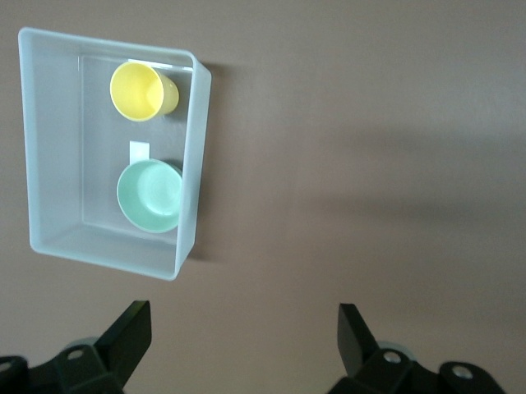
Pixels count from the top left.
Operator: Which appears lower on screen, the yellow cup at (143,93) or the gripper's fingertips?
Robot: the gripper's fingertips
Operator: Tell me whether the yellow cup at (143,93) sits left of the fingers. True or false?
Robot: true
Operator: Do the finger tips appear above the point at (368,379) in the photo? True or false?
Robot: true
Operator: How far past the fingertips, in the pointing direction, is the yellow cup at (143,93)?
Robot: 35 cm
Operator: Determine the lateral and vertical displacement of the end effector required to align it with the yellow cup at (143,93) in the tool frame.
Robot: left: 18 cm and up: 20 cm
